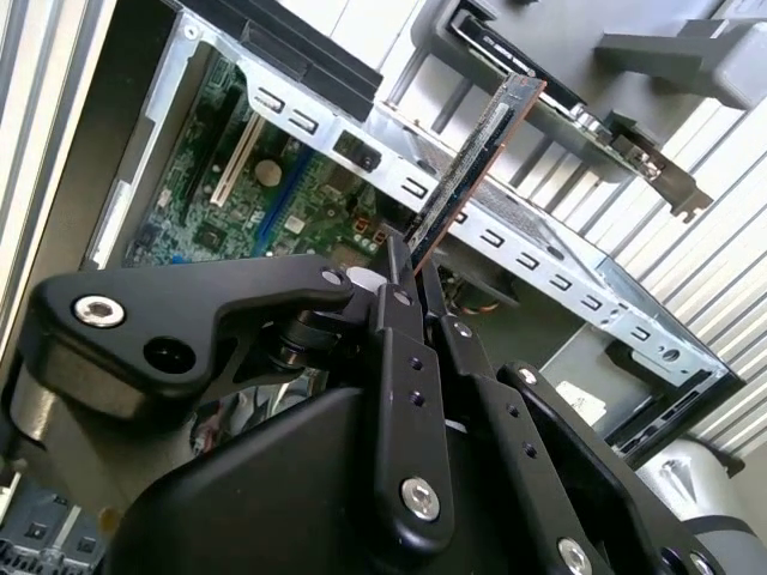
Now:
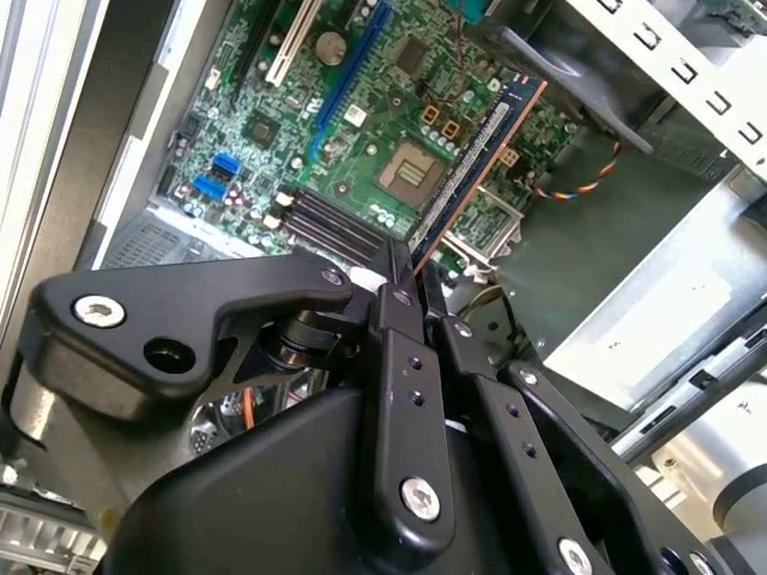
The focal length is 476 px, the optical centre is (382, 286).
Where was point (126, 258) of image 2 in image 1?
hidden
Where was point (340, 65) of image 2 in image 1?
[278, 186]
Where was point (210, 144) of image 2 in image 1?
[165, 249]
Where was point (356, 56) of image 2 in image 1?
[292, 177]
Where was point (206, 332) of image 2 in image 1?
on the gripper
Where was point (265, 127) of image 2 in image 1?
[213, 235]
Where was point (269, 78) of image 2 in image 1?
[213, 200]
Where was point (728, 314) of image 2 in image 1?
[606, 424]
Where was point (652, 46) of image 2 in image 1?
[497, 244]
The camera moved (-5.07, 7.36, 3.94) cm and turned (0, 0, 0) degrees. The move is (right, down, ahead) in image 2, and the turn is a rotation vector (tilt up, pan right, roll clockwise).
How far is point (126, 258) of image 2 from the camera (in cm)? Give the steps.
Match in image 1: hidden, so can't triangulate
Estimated depth ~ 31.6 cm
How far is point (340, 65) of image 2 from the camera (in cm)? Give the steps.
Match in image 1: (278, 186)
Lens distortion: small
Corrected for the turn = (278, 186) rotated by (0, 0, 0) degrees = (278, 186)
Disparity in y = 186 - 65 = 121 px
Pixels from centre = 186 - 286 = -100 px
Depth = (focal length * move down - pixels from centre * move ahead) / disparity = (476 * 7.36 - (-100) * 3.94) / 121 = (3503.36 - (-394)) / 121 = 3897.36 / 121 = 32.2 cm
